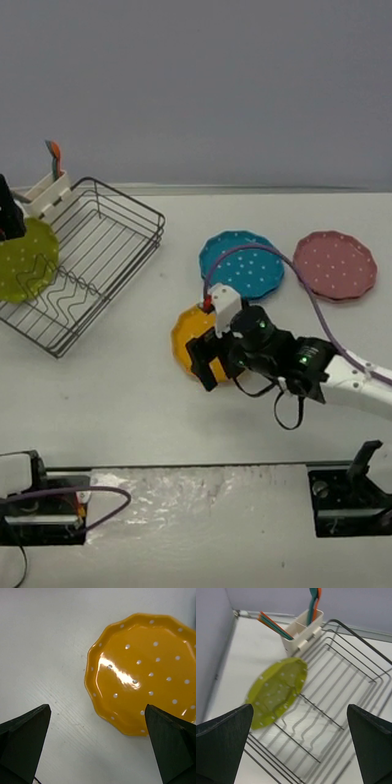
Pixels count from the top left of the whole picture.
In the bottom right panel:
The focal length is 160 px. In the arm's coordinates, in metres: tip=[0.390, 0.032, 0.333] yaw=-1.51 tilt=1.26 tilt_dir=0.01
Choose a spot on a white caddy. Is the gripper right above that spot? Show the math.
White caddy: at (299, 633)
Where the gripper would land: (287, 735)
Error right in the image ≈ 0.016 m
Error up in the image ≈ 0.243 m
Image right, in the arm's axes = (cos(yaw), sin(yaw)) = (cos(-1.51), sin(-1.51)) = (0.061, -0.998)
Image up, in the arm's axes = (-sin(yaw), cos(yaw)) = (0.998, 0.061)
Move = error right × image right + error up × image up = 0.016 × (0.061, -0.998) + 0.243 × (0.998, 0.061) = (0.243, -0.001) m
Target = tip + move = (0.390, 0.032) + (0.243, -0.001) = (0.633, 0.031) m
Length of the move = √(0.243² + (-0.001)²) = 0.243 m
Lined up (within 0.02 m)? 0.243 ≥ 0.02, so no
